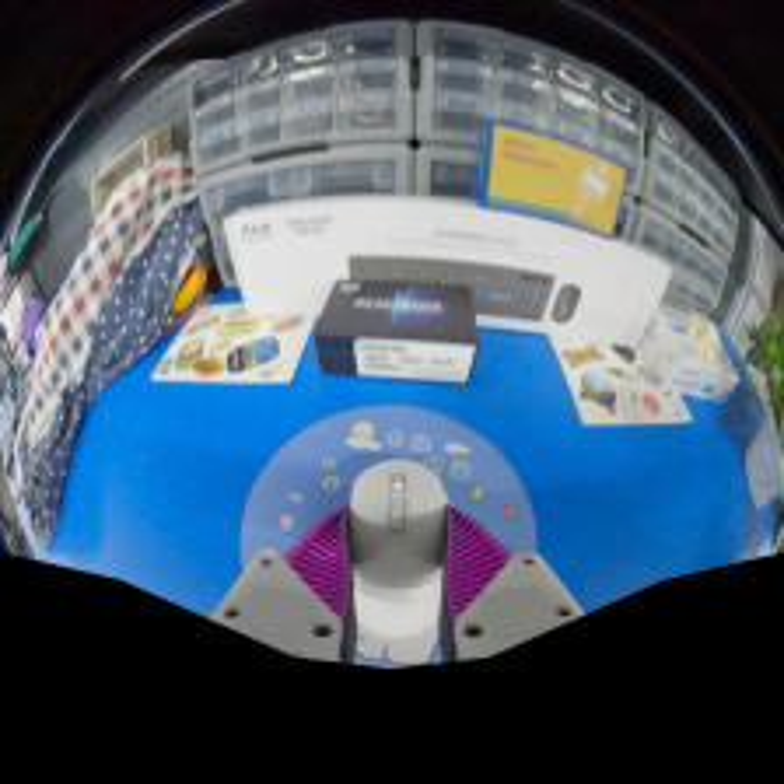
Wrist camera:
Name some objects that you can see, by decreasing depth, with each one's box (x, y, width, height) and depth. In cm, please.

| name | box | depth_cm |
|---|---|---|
| sticker sheet | [154, 304, 161, 81] | 32.9 |
| sticker sheet | [550, 336, 143, 91] | 28.3 |
| white keyboard box | [224, 196, 448, 150] | 28.2 |
| clear plastic drawer cabinet | [200, 144, 213, 143] | 27.0 |
| black RealSense box | [315, 280, 165, 102] | 25.9 |
| yellow blue box | [476, 122, 150, 112] | 19.8 |

